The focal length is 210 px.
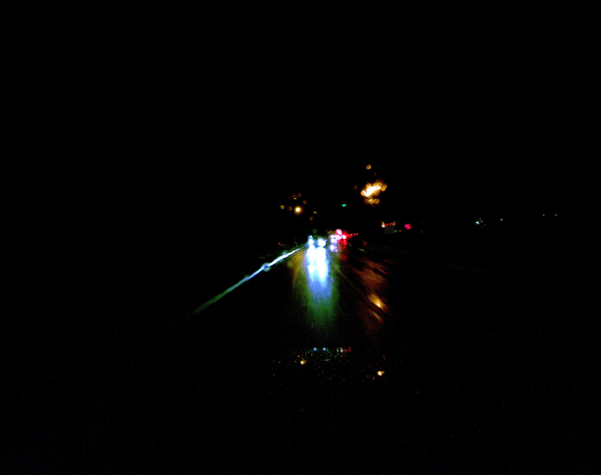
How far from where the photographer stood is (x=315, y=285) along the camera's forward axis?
9.30 m

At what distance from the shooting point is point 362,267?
1426cm

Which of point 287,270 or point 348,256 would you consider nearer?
point 287,270

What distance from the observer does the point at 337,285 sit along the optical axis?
9.00 m

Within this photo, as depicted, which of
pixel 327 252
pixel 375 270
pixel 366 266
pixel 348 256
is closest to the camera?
pixel 375 270

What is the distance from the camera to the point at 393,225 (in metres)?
67.1

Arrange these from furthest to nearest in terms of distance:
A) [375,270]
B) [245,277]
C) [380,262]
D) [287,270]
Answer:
[380,262] > [375,270] > [287,270] > [245,277]

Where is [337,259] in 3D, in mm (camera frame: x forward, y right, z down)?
(20674, 3514, 1942)

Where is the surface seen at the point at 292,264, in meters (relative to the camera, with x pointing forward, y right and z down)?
(13.91, -0.60, 1.60)

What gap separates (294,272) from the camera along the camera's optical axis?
33.5 ft

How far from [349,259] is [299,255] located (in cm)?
471

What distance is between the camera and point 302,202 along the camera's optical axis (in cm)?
5833

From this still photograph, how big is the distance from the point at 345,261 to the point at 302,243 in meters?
21.7

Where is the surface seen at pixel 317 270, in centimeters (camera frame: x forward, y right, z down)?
(1411, 107, 202)

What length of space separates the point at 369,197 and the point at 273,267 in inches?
561

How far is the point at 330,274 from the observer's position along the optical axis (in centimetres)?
1197

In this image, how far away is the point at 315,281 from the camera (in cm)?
1008

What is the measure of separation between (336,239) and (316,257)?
54687 mm

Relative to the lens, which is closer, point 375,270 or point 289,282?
point 289,282

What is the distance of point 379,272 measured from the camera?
12.0 meters

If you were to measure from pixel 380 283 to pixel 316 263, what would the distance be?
9.72 metres

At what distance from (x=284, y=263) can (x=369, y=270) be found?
17.8 ft

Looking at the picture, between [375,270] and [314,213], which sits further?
[314,213]
